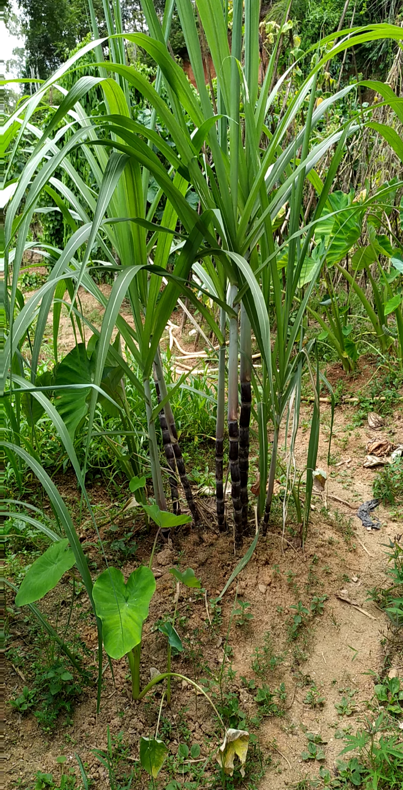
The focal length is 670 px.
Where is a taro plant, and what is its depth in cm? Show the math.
Location: (124, 614)
Endpoints: (120, 570), (134, 698)
Size in the image = sqrt((134 - 120)**2 + (698 - 570)**2) = 129 px
Physical size ~ 28.5 cm
Distance from the camera = focal length * physical size / size in the image = 670 * 28.5 / 129 = 148.0 cm
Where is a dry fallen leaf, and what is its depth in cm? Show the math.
Location: (233, 749)
Endpoints: (227, 772), (239, 730)
Size in the image = sqrt((239 - 227)**2 + (772 - 730)**2) = 44 px
Physical size ~ 10.0 cm
Distance from the camera = focal length * physical size / size in the image = 670 * 10.0 / 44 = 152.3 cm
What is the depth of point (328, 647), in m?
1.841
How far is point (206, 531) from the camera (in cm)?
213.8
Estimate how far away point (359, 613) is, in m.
1.942
